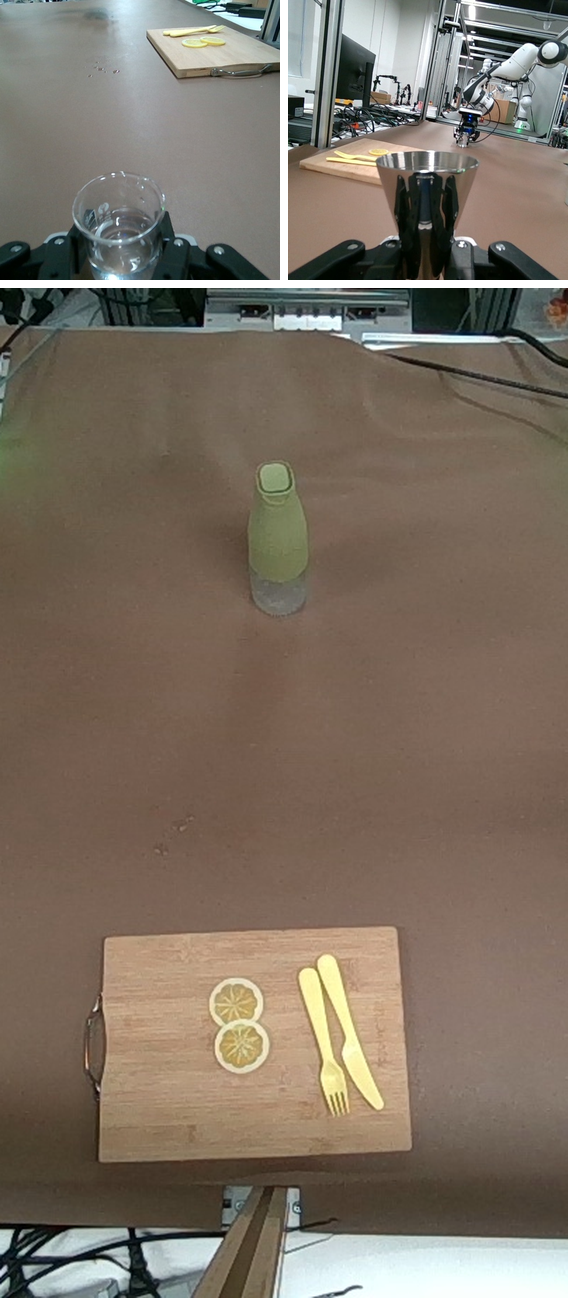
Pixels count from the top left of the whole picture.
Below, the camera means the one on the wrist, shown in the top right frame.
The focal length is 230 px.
From the lens, the metal cup located at (428, 198) is about 0.087 m away.
Pixel (296, 235) lies at roughly 0.313 m from the camera.
Pixel (508, 219) has a depth from the camera of 0.440 m.
Of pixel (359, 70) and pixel (327, 144), the more distant from the viewpoint is pixel (359, 70).
